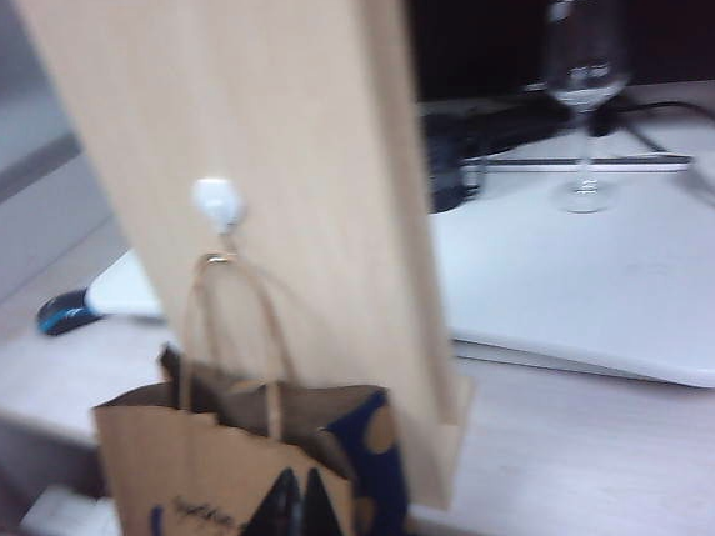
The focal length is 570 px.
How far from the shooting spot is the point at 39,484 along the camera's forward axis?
2.979ft

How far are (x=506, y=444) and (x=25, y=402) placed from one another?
53.5 centimetres

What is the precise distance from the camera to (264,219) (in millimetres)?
334

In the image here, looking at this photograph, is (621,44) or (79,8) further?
(621,44)

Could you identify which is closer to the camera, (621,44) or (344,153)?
(344,153)

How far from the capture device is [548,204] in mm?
651

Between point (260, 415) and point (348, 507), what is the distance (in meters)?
0.092

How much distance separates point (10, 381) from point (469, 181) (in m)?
0.616

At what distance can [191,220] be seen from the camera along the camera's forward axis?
35.8 centimetres

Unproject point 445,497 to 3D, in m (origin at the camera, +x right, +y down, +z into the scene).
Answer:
(0.066, 0.173, 0.435)

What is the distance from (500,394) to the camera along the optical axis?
0.520 meters

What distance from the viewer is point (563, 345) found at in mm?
478

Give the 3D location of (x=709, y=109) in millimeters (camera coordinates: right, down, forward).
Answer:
(449, -203, 725)

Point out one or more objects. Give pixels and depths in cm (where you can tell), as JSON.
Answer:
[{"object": "bag", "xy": [198, 467], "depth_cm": 39.8}, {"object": "hook", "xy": [216, 200], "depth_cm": 33.4}, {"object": "wine glass", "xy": [585, 80]}]

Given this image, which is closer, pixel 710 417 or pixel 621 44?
pixel 710 417

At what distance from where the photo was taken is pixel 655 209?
0.598m

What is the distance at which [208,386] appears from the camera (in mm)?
425

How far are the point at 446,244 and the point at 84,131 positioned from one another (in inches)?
15.47
